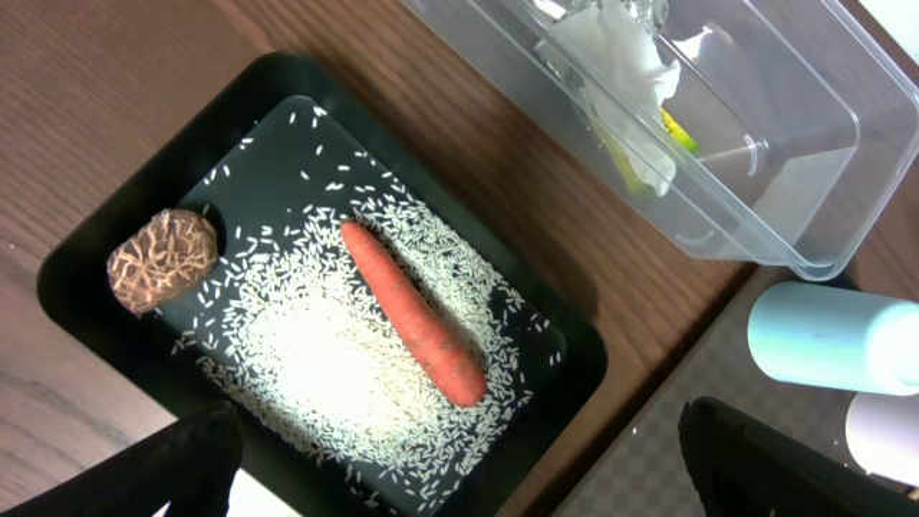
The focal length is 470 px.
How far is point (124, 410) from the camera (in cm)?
27.0
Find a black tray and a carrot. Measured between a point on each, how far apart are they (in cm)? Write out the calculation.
Black tray: pixel (119, 336), depth ≈ 26.4 cm
Carrot: pixel (435, 346), depth ≈ 27.7 cm
Difference across the image ≈ 18.0 cm
Depth difference = 27.7 - 26.4 = 1.3 cm
Total distance = √(difference across the image² + depth difference²) = √(18.0² + 1.3²) = 18.0 cm
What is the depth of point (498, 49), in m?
0.272
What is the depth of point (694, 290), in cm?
34.7
